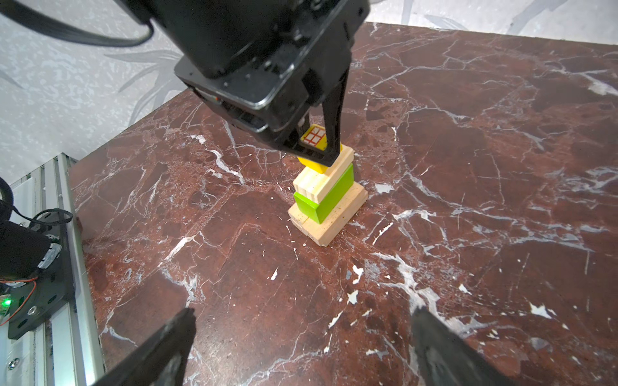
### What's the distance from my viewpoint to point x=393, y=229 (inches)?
9 inches

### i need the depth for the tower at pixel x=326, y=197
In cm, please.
21 centimeters

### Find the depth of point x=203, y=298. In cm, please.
24 centimeters

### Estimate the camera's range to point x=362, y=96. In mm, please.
372 millimeters

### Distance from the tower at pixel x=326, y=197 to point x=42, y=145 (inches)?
27 inches

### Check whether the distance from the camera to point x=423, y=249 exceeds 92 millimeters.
yep

